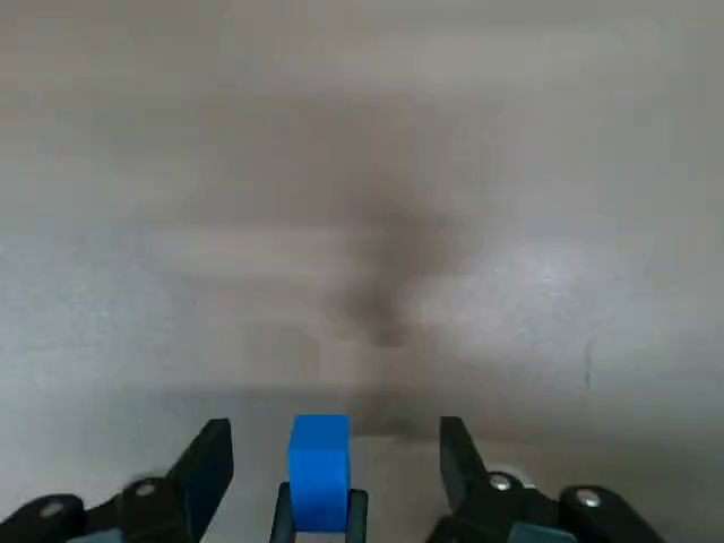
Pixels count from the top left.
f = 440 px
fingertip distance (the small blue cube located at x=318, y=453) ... 2.5 centimeters
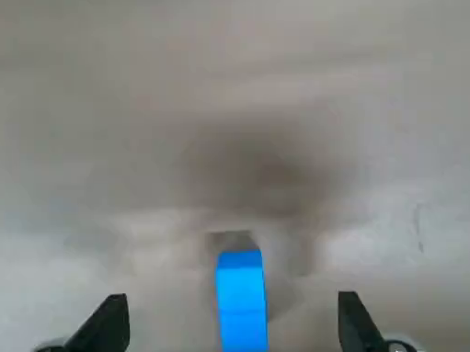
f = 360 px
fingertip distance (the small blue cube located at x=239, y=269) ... 2.0 centimeters
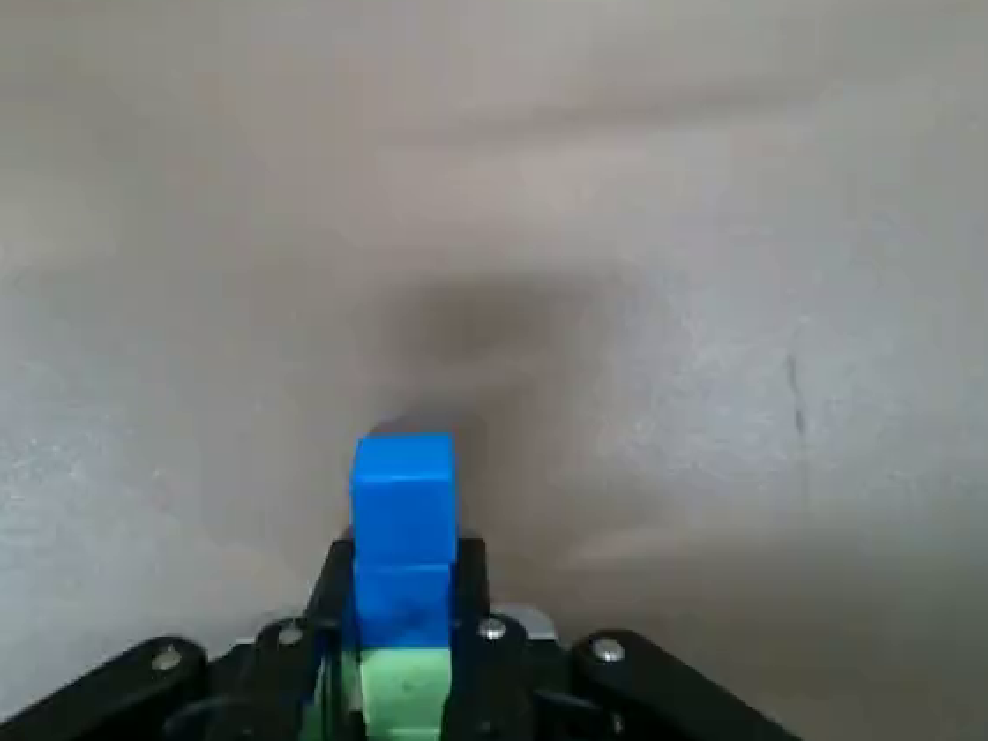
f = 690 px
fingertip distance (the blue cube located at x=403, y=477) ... 3.8 centimeters
